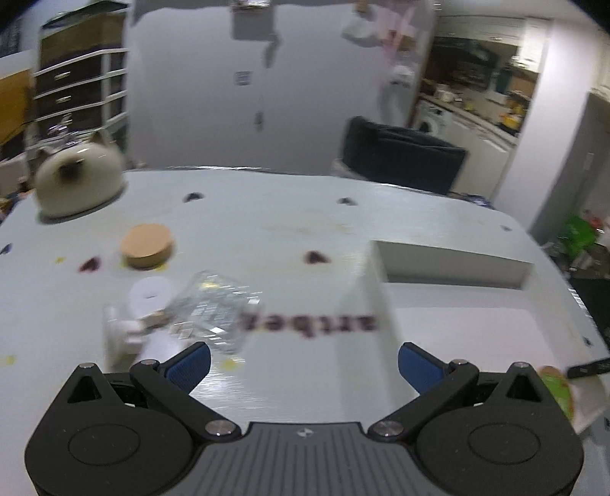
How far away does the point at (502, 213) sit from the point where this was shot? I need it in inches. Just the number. 23.9
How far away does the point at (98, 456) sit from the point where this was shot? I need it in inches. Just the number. 1.6
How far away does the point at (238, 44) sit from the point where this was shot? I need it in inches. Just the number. 28.6
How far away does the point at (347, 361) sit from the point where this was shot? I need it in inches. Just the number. 10.0
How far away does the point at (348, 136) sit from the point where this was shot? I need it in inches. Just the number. 25.2
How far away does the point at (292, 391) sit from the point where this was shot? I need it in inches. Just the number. 8.8
